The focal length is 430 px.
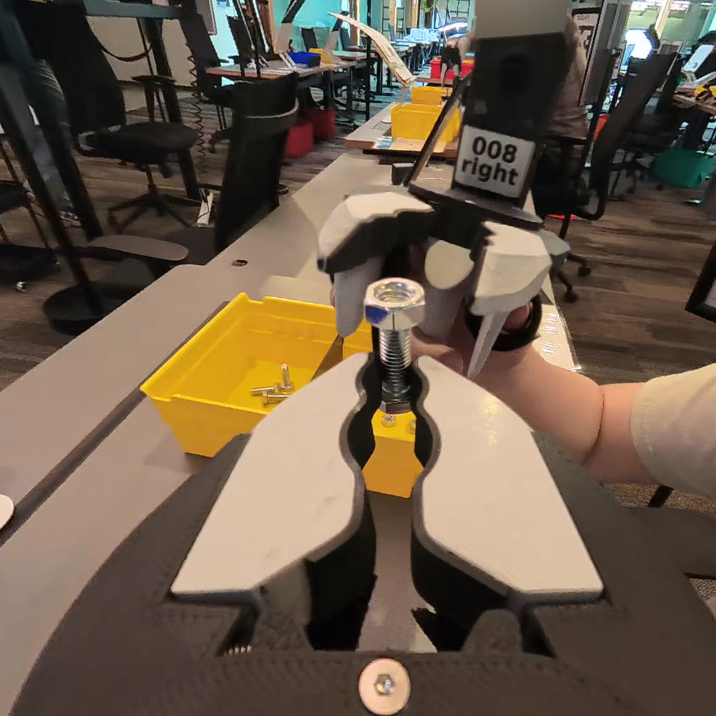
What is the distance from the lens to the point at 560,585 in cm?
5.9

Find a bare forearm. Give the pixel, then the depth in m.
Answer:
(551, 408), 0.366 m

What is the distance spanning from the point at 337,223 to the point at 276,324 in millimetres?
464

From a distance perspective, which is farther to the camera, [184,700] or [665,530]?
[665,530]

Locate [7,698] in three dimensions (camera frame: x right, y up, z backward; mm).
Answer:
(-250, -247, -318)

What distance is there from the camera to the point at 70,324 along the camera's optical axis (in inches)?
77.27

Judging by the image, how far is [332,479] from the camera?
0.082 m

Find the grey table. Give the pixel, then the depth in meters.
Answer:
[53,408], 0.572 meters

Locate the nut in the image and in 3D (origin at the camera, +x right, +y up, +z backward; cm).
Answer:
(394,302), at (1.1, 1.5, -11.8)

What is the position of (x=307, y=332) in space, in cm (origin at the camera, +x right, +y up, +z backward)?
(-6.5, 3.2, -60.1)

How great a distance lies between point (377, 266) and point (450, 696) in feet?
0.562

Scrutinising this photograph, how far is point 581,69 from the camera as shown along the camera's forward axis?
1.702 m

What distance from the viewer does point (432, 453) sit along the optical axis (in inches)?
3.58

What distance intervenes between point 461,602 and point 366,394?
0.176 ft

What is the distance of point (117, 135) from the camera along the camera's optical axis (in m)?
2.578

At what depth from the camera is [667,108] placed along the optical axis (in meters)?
3.638

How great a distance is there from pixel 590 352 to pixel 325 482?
2.094 m

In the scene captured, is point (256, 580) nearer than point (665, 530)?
Yes

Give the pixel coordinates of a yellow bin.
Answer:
[241,375]

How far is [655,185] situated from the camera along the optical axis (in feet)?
13.337
